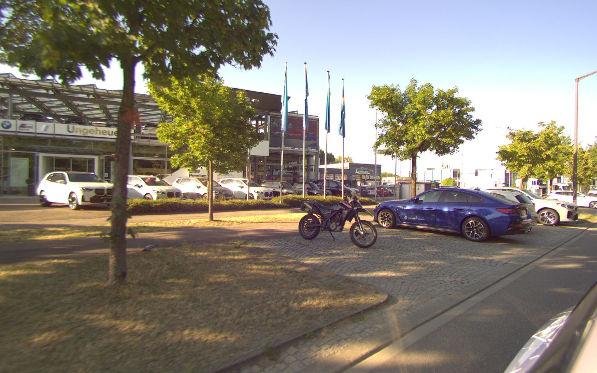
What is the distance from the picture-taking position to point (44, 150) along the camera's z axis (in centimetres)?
2216

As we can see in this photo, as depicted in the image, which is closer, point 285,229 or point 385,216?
point 285,229

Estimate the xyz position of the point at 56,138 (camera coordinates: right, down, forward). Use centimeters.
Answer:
(-1771, -317, 2299)

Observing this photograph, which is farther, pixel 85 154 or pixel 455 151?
pixel 85 154

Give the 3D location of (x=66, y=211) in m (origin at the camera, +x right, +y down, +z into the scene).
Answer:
(-9.43, 1.12, 12.76)

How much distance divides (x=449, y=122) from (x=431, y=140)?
4.83 ft

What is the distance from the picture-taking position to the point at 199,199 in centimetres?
1521

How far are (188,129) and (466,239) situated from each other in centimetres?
976

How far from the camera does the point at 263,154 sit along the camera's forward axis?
85.5 feet

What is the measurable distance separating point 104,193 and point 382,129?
15772mm

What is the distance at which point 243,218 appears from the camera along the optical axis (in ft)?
38.8

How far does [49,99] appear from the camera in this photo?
2896 centimetres

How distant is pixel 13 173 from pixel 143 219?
727 inches

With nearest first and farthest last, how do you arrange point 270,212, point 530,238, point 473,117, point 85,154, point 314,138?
point 530,238, point 270,212, point 473,117, point 85,154, point 314,138

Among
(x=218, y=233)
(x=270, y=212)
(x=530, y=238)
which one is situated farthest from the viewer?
(x=270, y=212)

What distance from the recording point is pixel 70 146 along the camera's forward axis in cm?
2195

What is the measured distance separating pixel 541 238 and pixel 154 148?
2674 centimetres

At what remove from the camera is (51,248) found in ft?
20.6

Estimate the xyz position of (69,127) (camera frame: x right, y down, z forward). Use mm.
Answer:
(-16731, -3976, 22932)

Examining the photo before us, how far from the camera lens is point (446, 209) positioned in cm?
928

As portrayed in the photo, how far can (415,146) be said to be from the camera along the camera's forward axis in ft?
60.4

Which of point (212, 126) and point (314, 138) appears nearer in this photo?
point (212, 126)

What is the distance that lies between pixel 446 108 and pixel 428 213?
9.56 m
